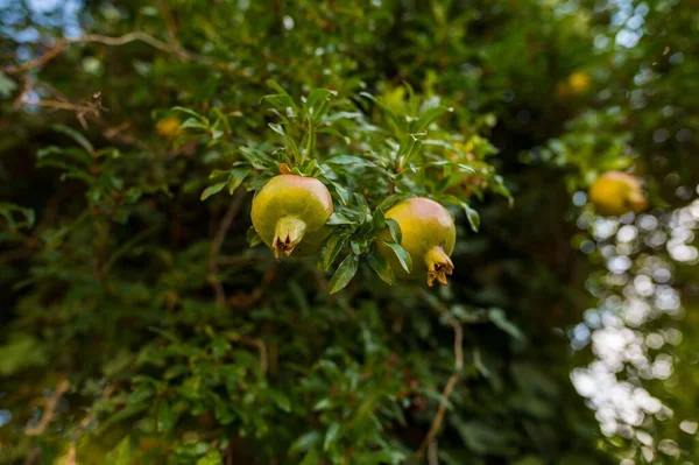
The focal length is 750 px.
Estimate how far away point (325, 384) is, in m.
0.871
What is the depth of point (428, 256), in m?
0.639
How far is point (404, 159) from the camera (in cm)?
67.9
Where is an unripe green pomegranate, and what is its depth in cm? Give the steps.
Position in the image: (422, 239)
Endpoints: (412, 198), (431, 284)
Size in the image = √((431 − 412)² + (284 − 198)²) = 88 px
Real size ≈ 7.5 cm
Depth = focal length × real size / size in the image = 750 × 7.5 / 88 = 63.9 cm
